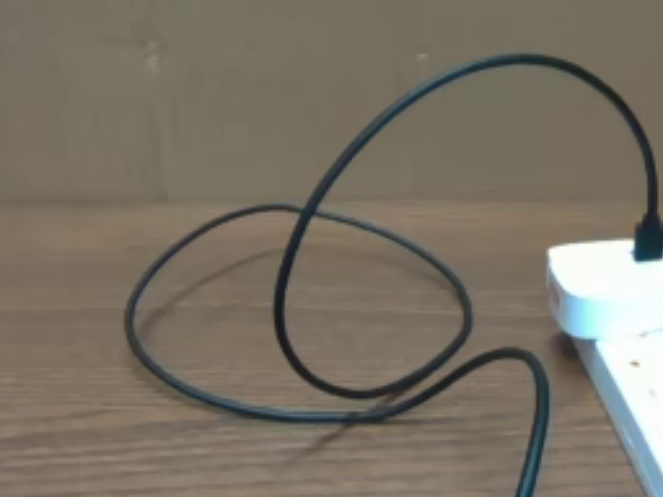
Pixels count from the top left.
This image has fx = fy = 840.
camera range to point column 576, row 436: 15.1 inches
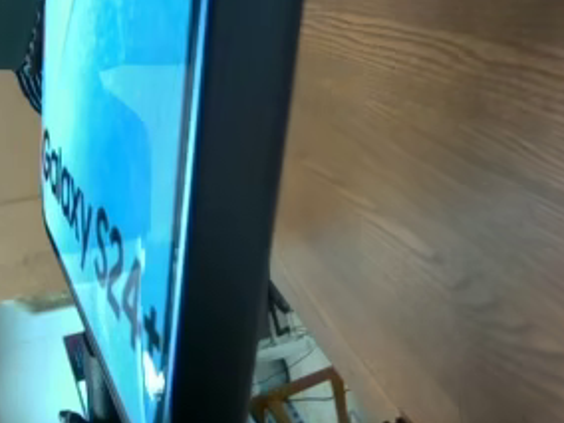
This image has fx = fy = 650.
camera range to point column 364, row 134: 22.7 inches
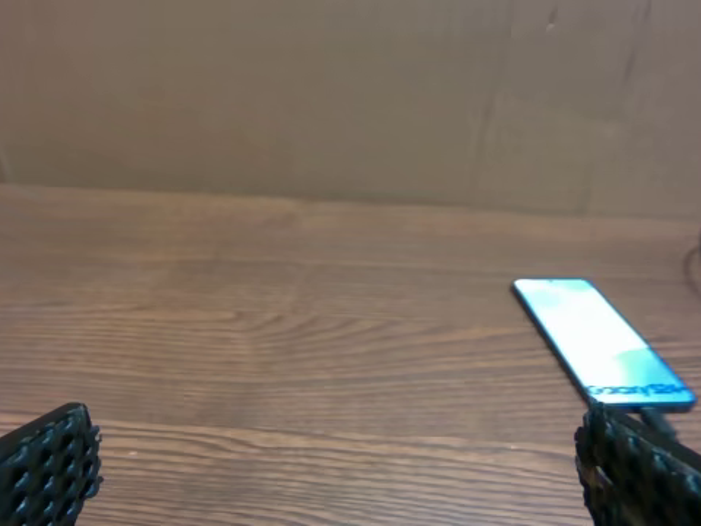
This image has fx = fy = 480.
camera range to point column 18, row 479: 2.7 inches
